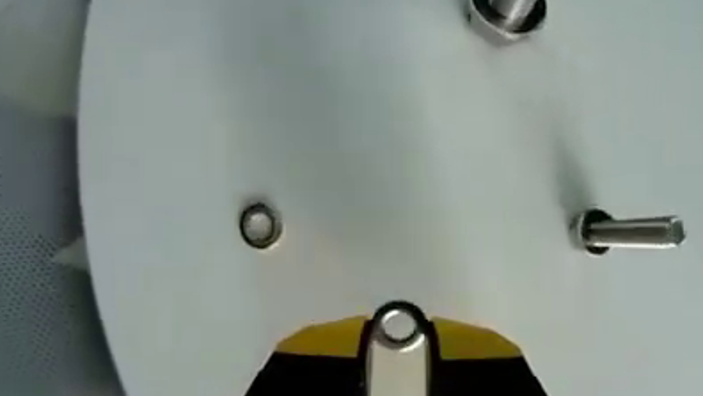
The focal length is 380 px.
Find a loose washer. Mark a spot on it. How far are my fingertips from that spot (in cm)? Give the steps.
Where the fingertips would meet: pixel (395, 330), depth ≈ 12.5 cm
Loose washer: pixel (260, 226), depth ≈ 14.4 cm
Ahead = object depth - fingertip depth = 14.4 - 12.5 = 1.9 cm
Right of the fingertips ≈ -5.4 cm
Down from the fingertips ≈ -3.5 cm
Total distance = sqrt(ahead^2 + right^2 + down^2) = sqrt(1.9^2 + (-5.4)^2 + (-3.5)^2) = 6.7 cm
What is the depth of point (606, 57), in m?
0.15
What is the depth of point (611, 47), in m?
0.15
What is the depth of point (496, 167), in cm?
14.4
